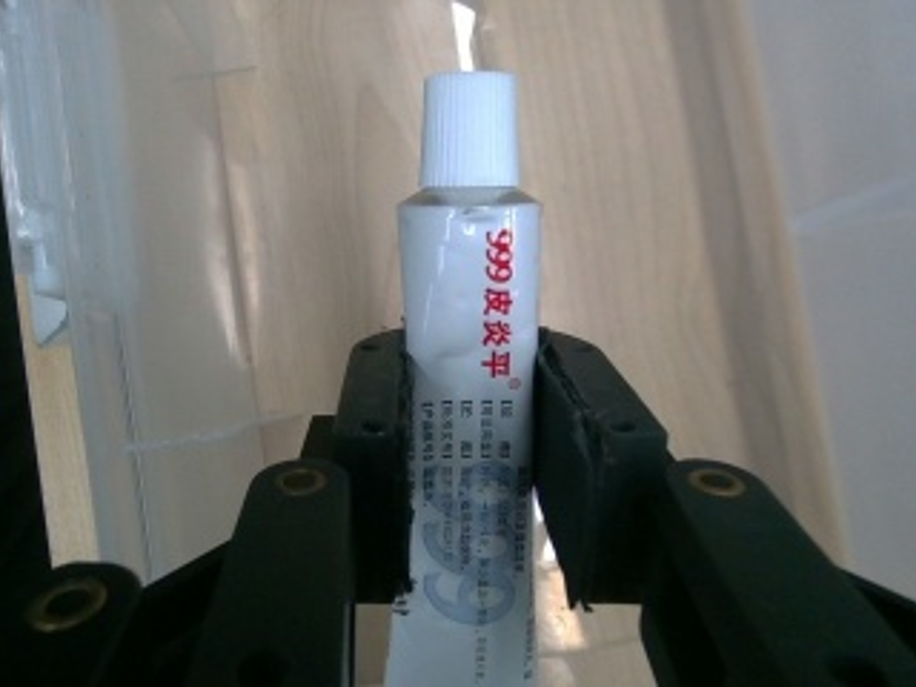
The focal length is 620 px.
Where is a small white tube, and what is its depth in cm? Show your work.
Position in the image: (470, 221)
Edge pixels: (417, 378), (531, 380)
Span in the image = sqrt((531 - 417)**2 + (380 - 378)**2) = 114 px
True span ~ 1.7 cm
Distance from the camera = focal length * true span / span in the image = 620 * 1.7 / 114 = 9.2 cm
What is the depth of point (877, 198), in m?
0.22
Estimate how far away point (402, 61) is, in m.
0.21
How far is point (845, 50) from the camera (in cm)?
21.9
